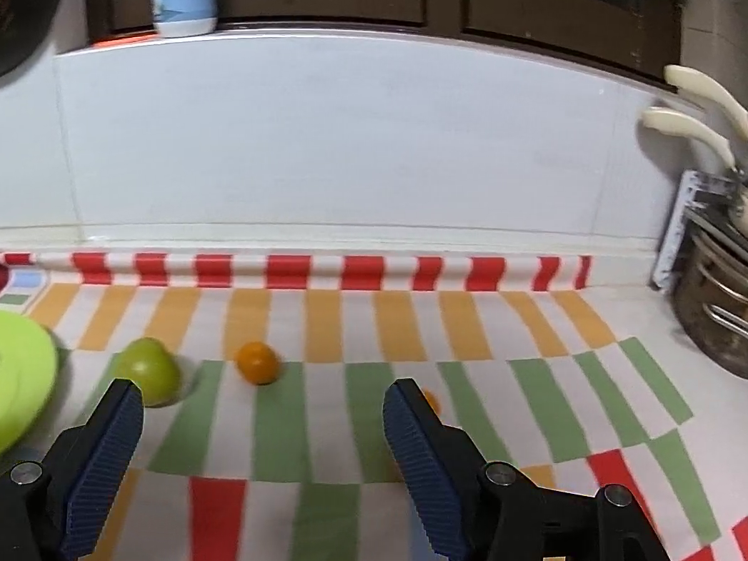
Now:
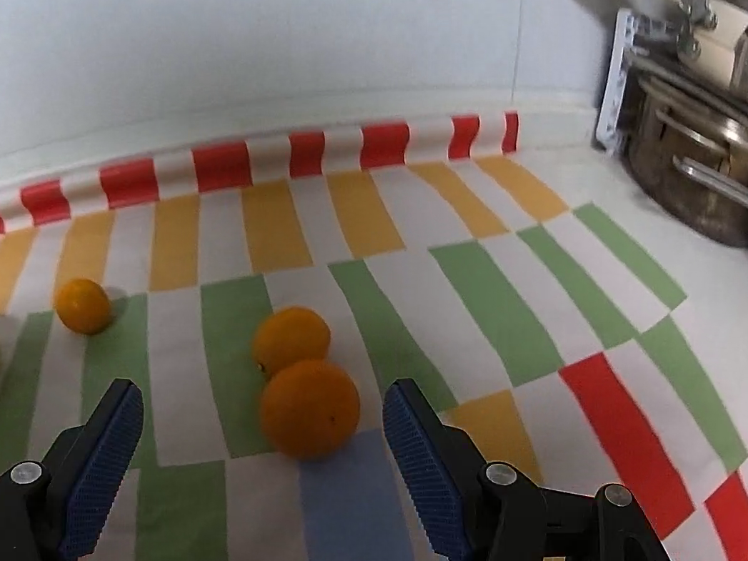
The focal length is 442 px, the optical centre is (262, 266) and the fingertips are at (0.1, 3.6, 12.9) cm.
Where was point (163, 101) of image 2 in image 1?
[324, 212]
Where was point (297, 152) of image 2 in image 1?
[420, 271]
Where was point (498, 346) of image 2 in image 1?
[546, 435]
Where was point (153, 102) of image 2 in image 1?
[317, 211]
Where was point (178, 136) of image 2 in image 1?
[332, 241]
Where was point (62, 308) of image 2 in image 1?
[242, 361]
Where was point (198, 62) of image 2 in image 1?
[359, 187]
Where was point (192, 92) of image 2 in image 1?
[348, 209]
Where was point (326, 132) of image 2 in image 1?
[444, 258]
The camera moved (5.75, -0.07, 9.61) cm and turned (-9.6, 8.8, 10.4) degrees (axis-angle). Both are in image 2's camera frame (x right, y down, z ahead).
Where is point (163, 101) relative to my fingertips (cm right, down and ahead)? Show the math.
Same point in image 1: (324, 212)
Lens distortion: too large to triangulate
Depth by eye ≈ 32.3 cm
Right of the camera ≈ -7.7 cm
Down from the camera ≈ -12.9 cm
Offset = (right, down, depth) − fingertips = (-7.7, -12.9, 32.3) − (0.1, 3.6, 12.9) = (-7.8, -16.5, 19.4) cm
Between the fingers? no
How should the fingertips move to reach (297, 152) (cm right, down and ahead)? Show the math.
Same point in image 1: (420, 271)
Lens distortion: too large to triangulate
Depth by eye ≈ 33.9 cm
Right of the camera ≈ 2.7 cm
Down from the camera ≈ -9.0 cm
Offset = (right, down, depth) − fingertips = (2.7, -9.0, 33.9) − (0.1, 3.6, 12.9) = (2.6, -12.6, 21.0) cm
Between the fingers? no
